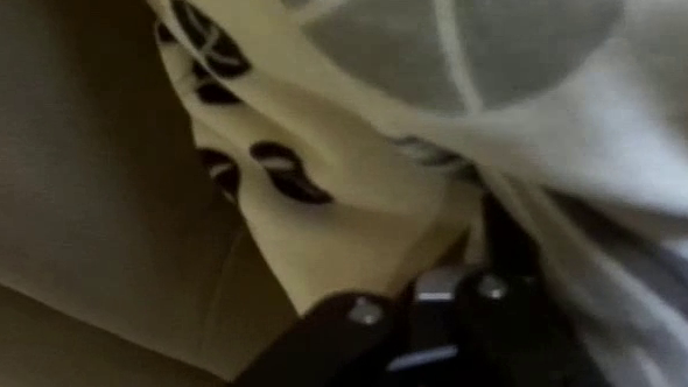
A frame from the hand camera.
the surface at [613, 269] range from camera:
124 millimetres.
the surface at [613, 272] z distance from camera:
124 millimetres.
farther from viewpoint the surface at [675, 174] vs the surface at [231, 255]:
The surface at [231, 255].
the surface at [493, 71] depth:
113 millimetres.
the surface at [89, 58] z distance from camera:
252 millimetres.
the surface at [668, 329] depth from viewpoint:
125 millimetres.
